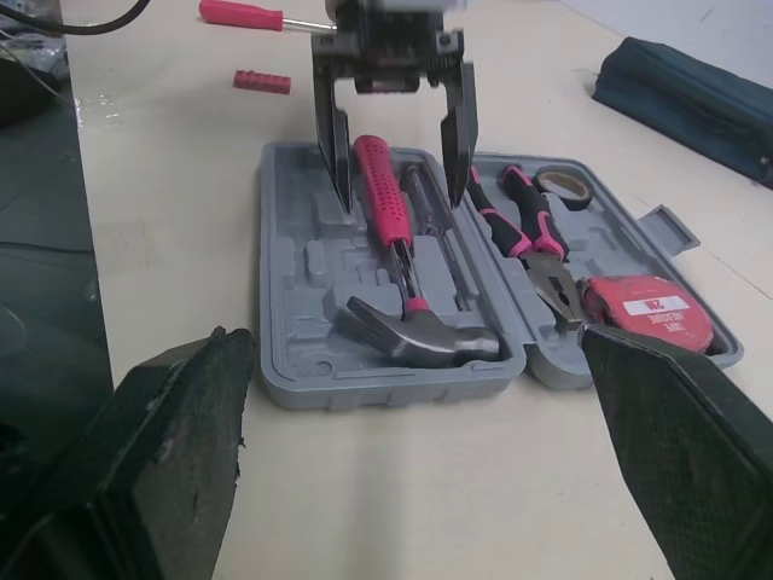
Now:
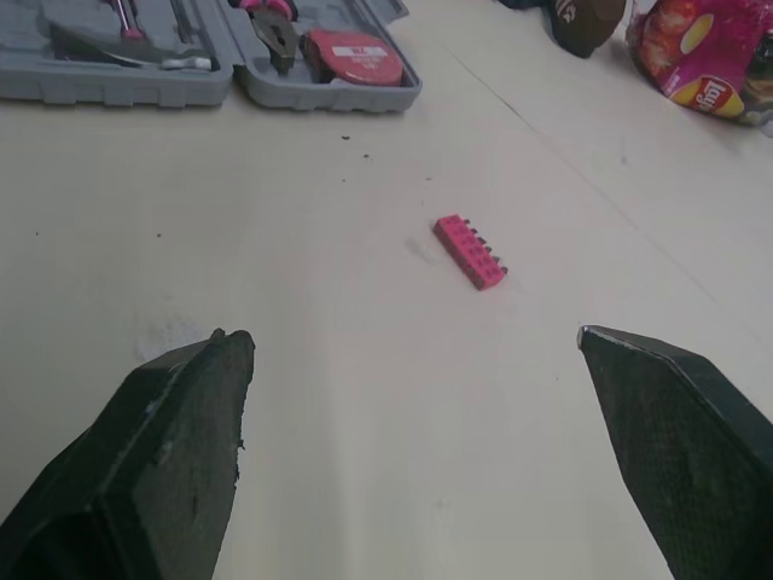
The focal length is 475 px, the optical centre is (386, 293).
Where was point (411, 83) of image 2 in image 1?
[725, 347]
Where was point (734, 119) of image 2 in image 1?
out of view
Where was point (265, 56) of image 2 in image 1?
[550, 322]
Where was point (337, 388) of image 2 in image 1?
out of view
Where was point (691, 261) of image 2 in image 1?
out of view
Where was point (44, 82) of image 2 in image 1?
[334, 396]
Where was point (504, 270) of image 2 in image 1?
out of view
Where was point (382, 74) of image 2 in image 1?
[691, 338]
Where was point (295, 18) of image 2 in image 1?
[566, 258]
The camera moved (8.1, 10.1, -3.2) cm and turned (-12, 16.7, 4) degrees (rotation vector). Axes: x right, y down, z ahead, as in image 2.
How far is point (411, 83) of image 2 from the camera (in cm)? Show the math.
In image 1: (725, 347)
Lens distortion: small
Without the rotation = (725, 347) rotated by (12, -16.7, -4) degrees = (548, 230)
Parallax in y = 230 − 83 = 147 px
Pixels from centre = 230 − 293 = -63 px
Depth = (focal length × move down − pixels from centre × move ahead) ÷ parallax = (475 × 10.1 − (-63) × (-3.2)) ÷ 147 = (4797.5 − 201.6) ÷ 147 = 4595.9 ÷ 147 = 31.3 cm
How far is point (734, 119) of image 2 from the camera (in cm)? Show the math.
In image 1: out of view, so can't triangulate
Estimated depth ≈ 57.2 cm
